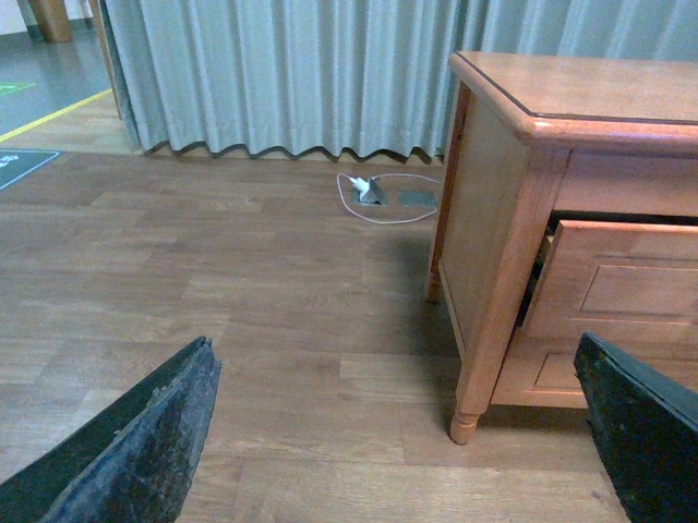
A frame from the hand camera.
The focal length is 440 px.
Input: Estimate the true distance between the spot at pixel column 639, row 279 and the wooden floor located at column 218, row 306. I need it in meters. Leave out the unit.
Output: 0.79
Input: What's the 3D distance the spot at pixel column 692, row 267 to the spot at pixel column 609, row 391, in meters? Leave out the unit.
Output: 0.50
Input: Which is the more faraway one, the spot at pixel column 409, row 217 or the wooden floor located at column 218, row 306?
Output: spot at pixel column 409, row 217
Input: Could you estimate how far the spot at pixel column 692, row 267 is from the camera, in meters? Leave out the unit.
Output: 0.47
